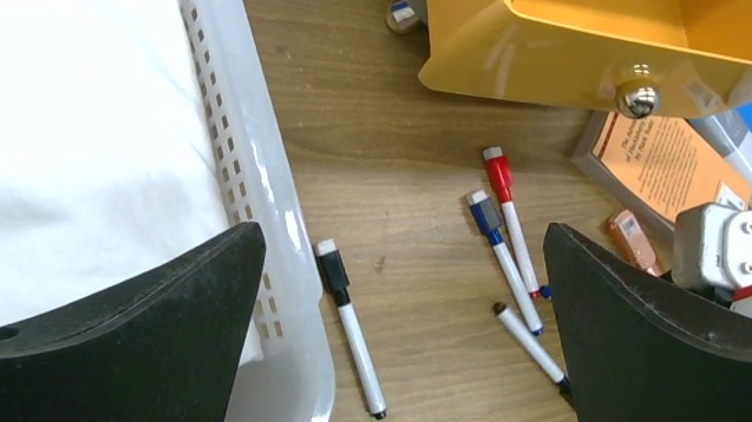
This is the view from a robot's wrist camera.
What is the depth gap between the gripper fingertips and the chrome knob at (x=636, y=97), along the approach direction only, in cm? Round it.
Approximately 13 centimetres.
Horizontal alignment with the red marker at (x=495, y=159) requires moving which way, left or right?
Looks like right.
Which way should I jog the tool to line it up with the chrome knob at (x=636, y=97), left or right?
Going by the photo, right.
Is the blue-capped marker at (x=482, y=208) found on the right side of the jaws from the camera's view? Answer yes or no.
Yes
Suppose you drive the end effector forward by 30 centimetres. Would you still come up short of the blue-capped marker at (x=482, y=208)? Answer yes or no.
No
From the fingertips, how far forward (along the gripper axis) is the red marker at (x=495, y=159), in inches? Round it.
Around 7 inches forward.
